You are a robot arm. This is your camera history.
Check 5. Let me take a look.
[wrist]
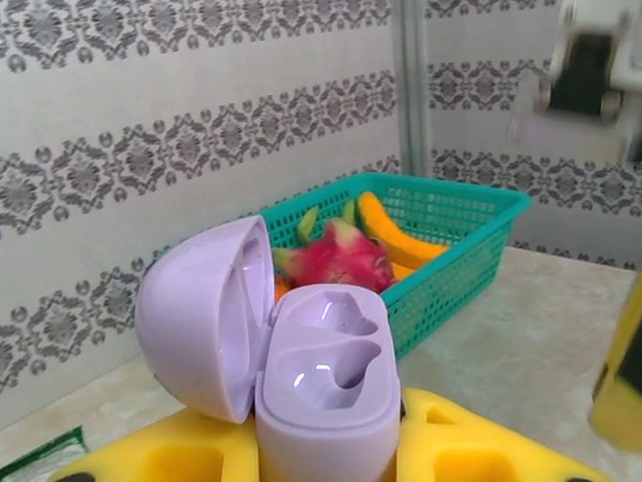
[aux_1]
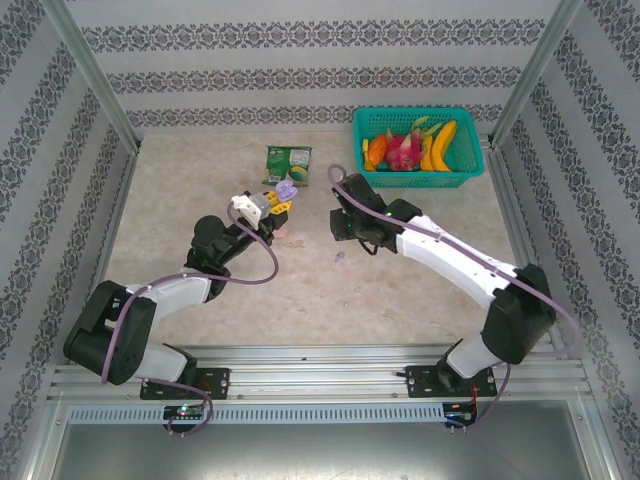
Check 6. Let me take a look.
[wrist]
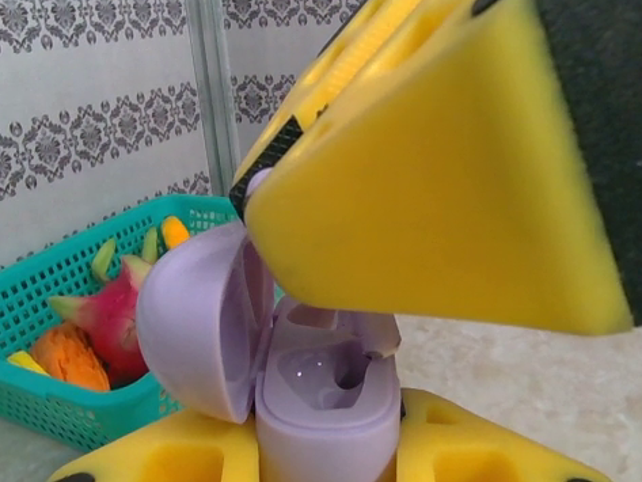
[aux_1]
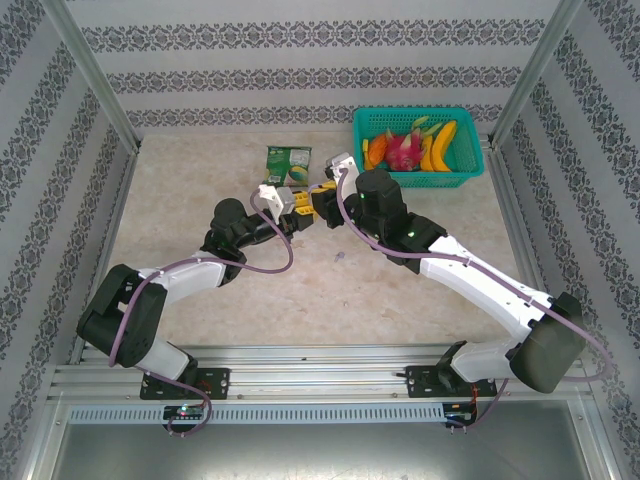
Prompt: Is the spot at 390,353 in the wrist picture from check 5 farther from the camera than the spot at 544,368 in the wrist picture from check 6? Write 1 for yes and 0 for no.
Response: 0

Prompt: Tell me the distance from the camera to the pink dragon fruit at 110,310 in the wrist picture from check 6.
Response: 19 inches.

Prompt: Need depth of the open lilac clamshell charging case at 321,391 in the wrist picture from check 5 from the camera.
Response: 3 inches.

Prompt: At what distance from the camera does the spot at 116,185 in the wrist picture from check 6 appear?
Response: 26 inches.

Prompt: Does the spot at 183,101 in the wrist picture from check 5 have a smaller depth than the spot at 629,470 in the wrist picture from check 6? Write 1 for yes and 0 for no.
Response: 0

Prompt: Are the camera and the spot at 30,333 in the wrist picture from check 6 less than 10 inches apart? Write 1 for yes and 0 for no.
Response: 0

